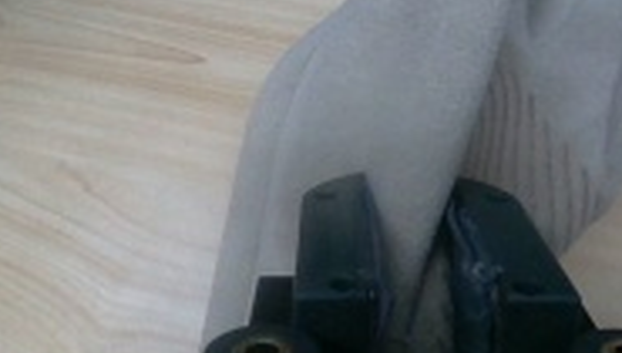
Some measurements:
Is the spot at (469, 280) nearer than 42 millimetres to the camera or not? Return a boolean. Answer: False
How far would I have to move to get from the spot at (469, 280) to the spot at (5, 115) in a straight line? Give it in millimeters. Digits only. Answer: 223
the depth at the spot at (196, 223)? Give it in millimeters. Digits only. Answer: 224
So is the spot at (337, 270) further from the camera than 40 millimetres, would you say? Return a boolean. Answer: True
